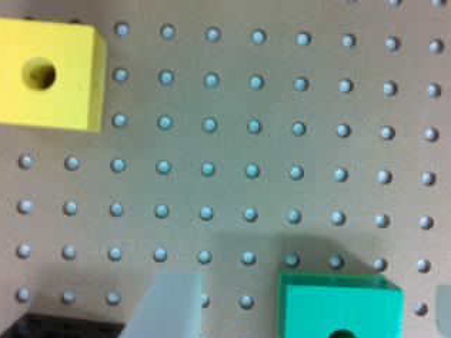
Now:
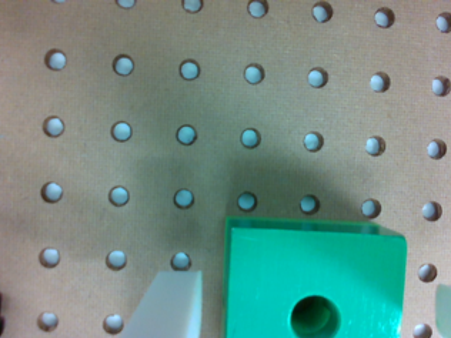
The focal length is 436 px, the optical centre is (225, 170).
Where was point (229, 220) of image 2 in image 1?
[281, 276]
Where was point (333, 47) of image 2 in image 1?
[351, 154]
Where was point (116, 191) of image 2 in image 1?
[202, 254]
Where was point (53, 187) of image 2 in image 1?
[160, 251]
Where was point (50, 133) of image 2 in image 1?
[159, 215]
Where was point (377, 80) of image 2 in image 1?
[383, 175]
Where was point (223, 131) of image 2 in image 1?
[275, 212]
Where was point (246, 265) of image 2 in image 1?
[296, 311]
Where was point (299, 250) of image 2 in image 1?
[331, 301]
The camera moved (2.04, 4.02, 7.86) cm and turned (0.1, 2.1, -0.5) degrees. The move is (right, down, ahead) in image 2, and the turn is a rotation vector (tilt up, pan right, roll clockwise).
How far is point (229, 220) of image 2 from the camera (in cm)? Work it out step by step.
Same point in image 1: (281, 276)
Lens distortion: small
Without the rotation = (281, 276) rotated by (-0.1, -2.1, 0.5) degrees = (264, 277)
Shift in y = 277 − 220 = 57 px
Pixels from centre = 277 − 170 = 107 px
Depth = (focal length × move down − pixels from centre × move ahead) ÷ shift = (436 × 4.02 − 107 × 7.86) ÷ 57 = (1752.72 − 841.02) ÷ 57 = 911.7 ÷ 57 = 16.0 cm
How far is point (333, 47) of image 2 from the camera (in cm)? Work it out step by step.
Same point in image 1: (351, 154)
Lens distortion: small
Without the rotation = (351, 154) rotated by (-0.1, -2.1, 0.5) degrees = (334, 156)
Shift in y = 156 − 47 = 109 px
Pixels from centre = 156 − 170 = -14 px
Depth = (focal length × move down − pixels from centre × move ahead) ÷ shift = (436 × 4.02 − (-14) × 7.86) ÷ 109 = (1752.72 − (-110.04)) ÷ 109 = 1862.76 ÷ 109 = 17.1 cm
